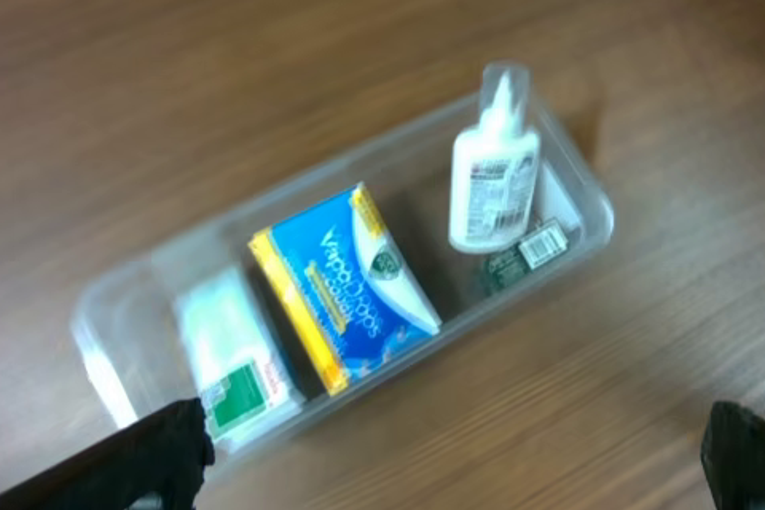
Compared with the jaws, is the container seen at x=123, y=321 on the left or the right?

The answer is left.

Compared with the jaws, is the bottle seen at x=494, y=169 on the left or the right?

The answer is right.

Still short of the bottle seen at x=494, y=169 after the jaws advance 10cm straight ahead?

yes

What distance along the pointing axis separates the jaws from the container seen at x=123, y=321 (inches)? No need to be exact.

The container seen at x=123, y=321 is 8in ahead.

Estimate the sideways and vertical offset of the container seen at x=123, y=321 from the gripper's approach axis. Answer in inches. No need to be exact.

Shift 8in left and 4in down.

